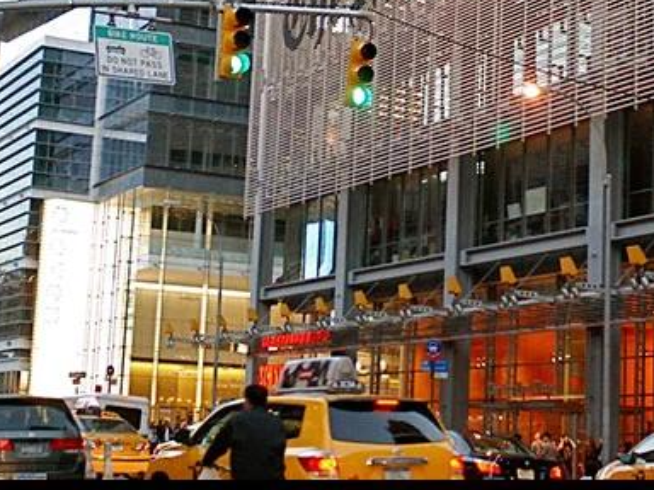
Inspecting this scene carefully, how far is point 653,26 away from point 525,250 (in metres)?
9.34

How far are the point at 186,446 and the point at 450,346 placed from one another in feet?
94.8

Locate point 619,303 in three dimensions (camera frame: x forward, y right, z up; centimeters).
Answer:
(3542, 731, -148)

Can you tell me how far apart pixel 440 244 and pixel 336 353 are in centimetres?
825

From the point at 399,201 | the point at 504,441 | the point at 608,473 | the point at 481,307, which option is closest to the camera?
the point at 608,473

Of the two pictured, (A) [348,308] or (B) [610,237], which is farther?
(A) [348,308]

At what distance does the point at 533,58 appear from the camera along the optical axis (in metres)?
39.2

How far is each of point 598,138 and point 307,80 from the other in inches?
651

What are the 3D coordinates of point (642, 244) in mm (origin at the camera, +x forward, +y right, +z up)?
(37104, 8303, 12)

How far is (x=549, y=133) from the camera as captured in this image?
41.1 meters

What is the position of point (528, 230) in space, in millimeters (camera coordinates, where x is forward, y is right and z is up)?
(42292, 6010, 425)

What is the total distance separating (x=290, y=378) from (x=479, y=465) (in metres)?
16.8

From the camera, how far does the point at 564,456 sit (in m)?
36.8

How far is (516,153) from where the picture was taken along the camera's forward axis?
4345 cm

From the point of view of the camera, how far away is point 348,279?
51.6 meters

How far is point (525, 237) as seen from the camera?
4175 centimetres

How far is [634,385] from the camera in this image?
38060 millimetres

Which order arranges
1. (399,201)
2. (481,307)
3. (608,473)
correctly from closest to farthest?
(608,473) < (481,307) < (399,201)

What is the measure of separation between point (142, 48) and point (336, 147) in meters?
27.3

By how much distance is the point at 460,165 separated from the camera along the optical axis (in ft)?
148

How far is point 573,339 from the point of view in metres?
40.8

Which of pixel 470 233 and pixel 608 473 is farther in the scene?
pixel 470 233
